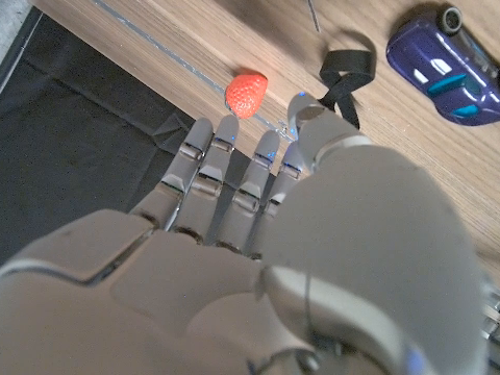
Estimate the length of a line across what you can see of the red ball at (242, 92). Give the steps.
Actual size ≈ 3.7 cm
Edge pixels: (229, 85), (261, 102)
Size in pixels = √((261 - 229)² + (102 - 85)²) = 36 px
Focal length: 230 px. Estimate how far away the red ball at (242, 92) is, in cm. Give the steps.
Depth = focal length × actual size / size in pixels = 230 × 3.7 / 36 = 23.6 cm
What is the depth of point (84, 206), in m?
0.565
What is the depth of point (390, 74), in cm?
14.9
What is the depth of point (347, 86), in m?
0.166
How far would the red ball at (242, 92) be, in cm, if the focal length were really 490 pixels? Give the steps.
Depth = focal length × actual size / size in pixels = 490 × 3.7 / 36 = 50.4 cm
